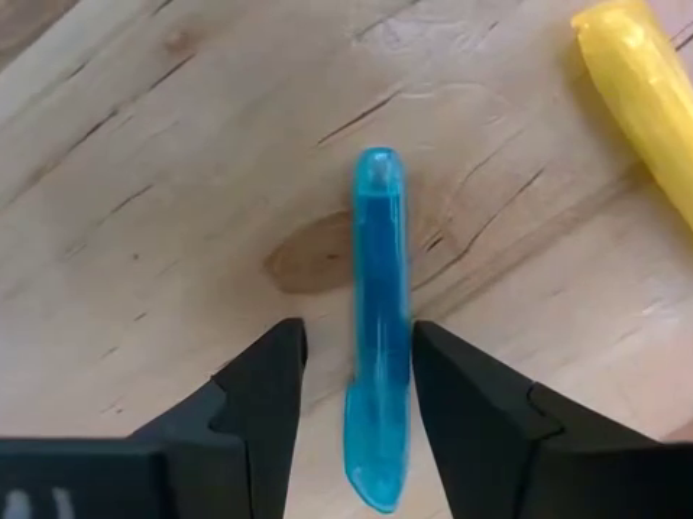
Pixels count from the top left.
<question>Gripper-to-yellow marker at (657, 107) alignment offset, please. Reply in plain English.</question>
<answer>Go 0.045 metres right and 0.054 metres up.</answer>
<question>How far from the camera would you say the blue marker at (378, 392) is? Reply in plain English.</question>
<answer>0.094 metres from the camera.</answer>
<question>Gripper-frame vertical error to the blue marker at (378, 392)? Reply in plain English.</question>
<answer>0.001 metres down in the tool frame.</answer>
